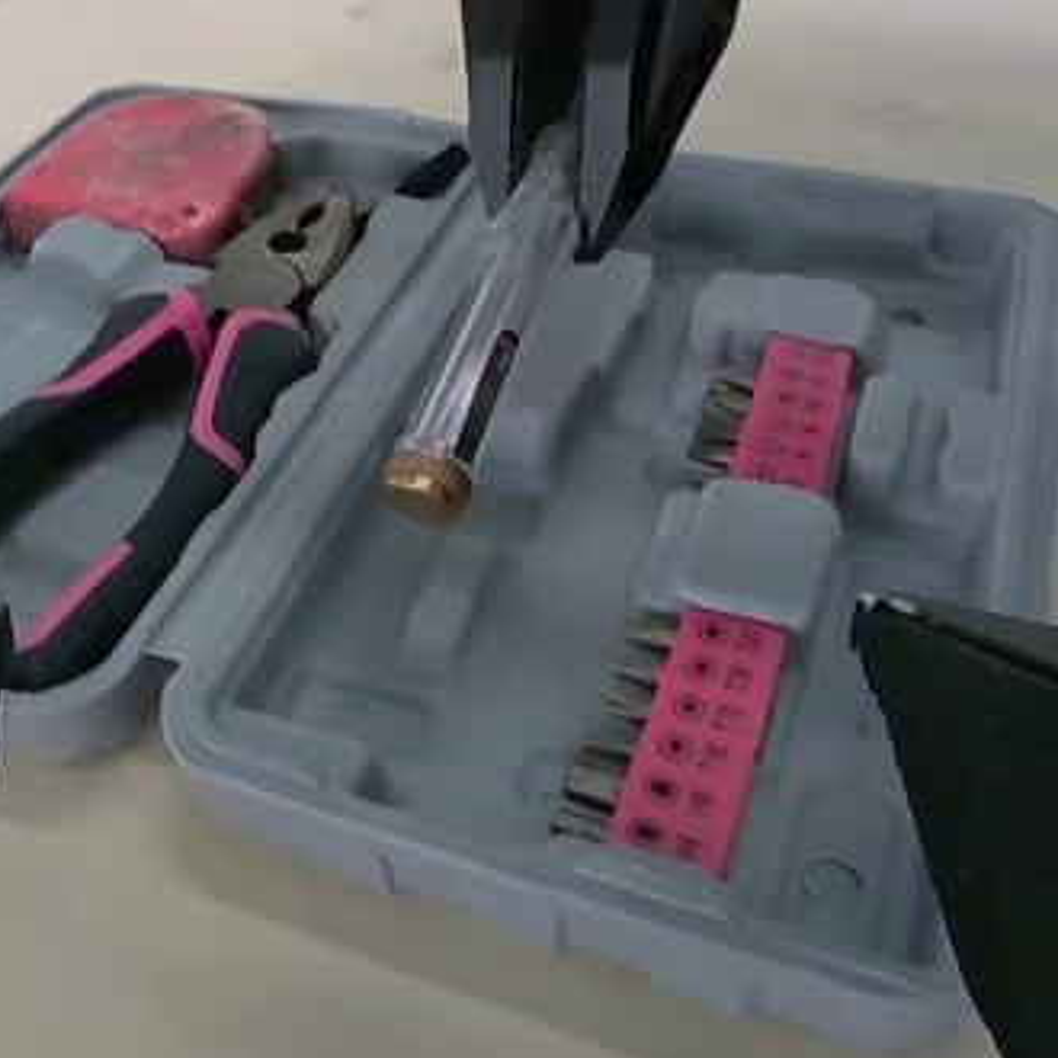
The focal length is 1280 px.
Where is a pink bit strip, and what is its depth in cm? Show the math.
Pixel: (729, 697)
Opposite edges: (647, 721), (760, 755)
Apparent span = √((760 - 647)² + (755 - 721)²) = 118 px
Real span ≈ 1.6 cm
Depth = focal length × real span / apparent span = 1280 × 1.6 / 118 = 17.4 cm
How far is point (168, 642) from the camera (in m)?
0.200
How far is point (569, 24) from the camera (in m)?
0.209
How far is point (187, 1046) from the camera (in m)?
0.176
